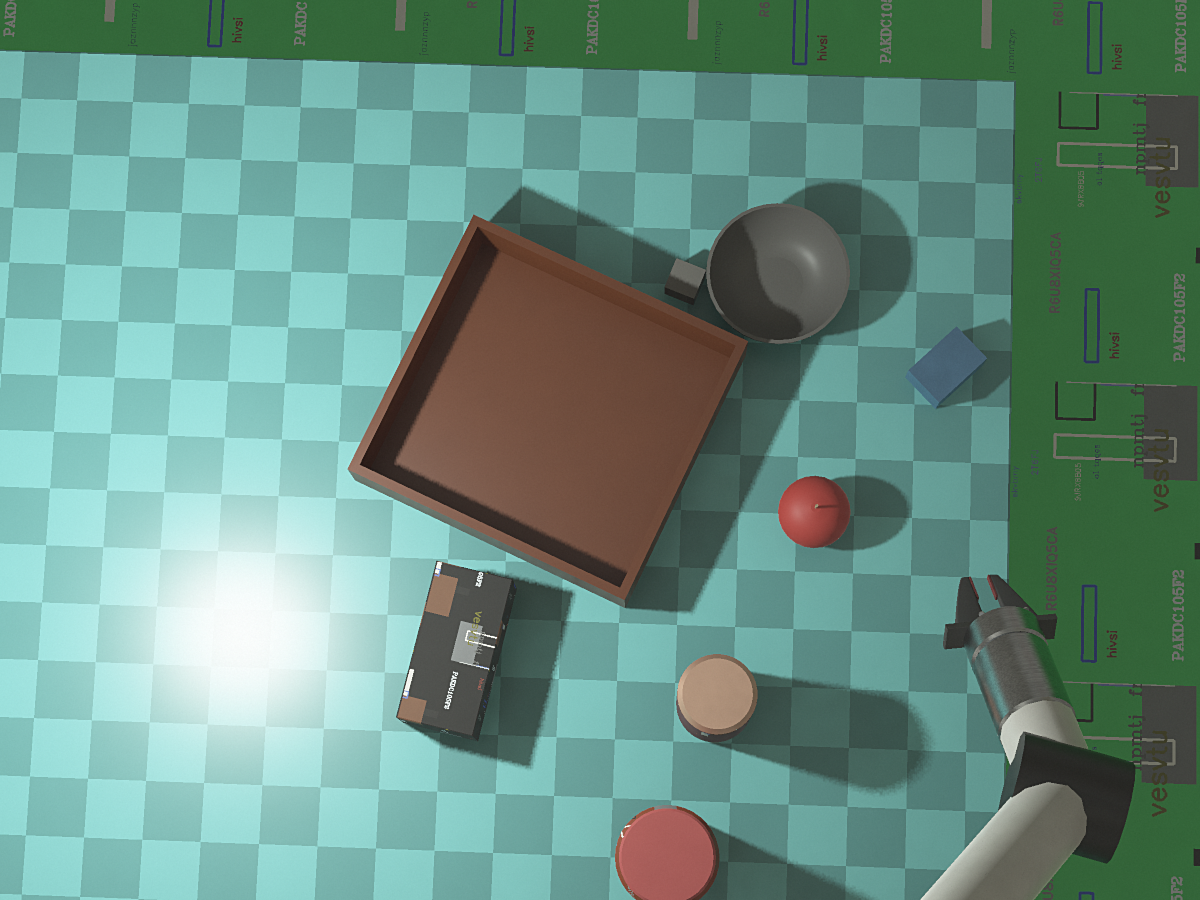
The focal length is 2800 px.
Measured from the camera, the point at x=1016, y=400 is 3.42 meters away.
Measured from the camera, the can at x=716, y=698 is 2.30 meters away.
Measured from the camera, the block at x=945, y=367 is 2.43 meters away.
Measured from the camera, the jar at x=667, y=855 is 2.25 meters away.
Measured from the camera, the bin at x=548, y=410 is 2.46 meters away.
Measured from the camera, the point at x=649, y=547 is 2.38 meters away.
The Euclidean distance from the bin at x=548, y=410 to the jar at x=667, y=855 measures 0.43 meters.
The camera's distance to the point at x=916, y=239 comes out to 2.48 meters.
